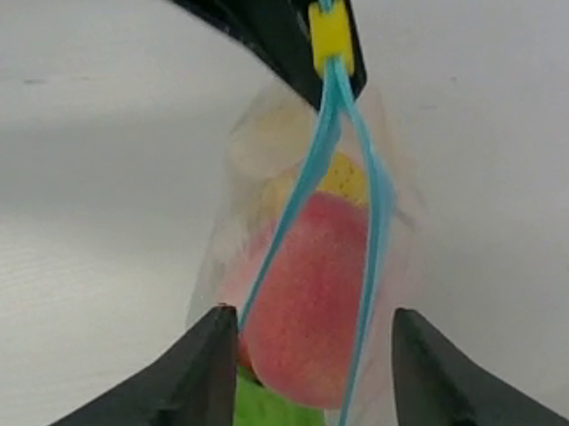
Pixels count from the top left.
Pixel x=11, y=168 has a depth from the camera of 470 mm.
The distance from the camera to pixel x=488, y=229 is 474 mm.
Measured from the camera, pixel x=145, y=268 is 454 mm away.
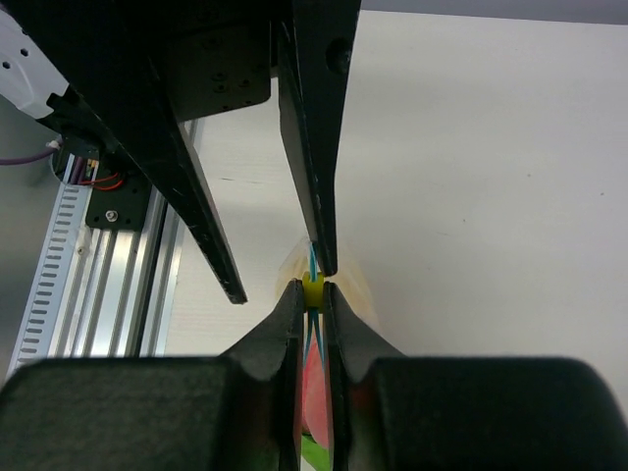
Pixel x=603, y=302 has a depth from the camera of 442 mm.
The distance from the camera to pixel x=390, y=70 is 529 mm.
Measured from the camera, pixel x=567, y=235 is 464 mm away.
